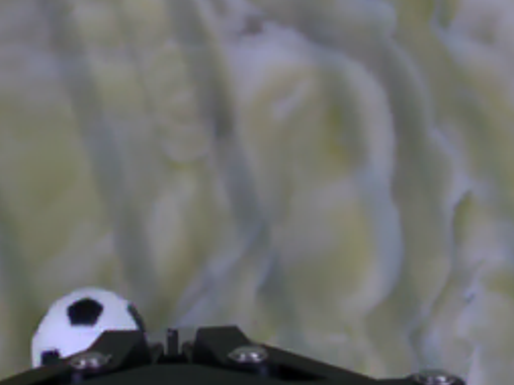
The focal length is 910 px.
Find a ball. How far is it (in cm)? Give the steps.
Pixel: (94, 311)
Endpoints: (32, 336), (130, 303)
Apparent span = sqrt((130 - 32)**2 + (336 - 303)**2) = 103 px
Real span ~ 3.2 cm
Distance from the camera = focal length * real span / apparent span = 910 * 3.2 / 103 = 28.3 cm
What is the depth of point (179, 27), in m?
0.299
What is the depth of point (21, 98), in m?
0.297
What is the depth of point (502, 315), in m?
0.297
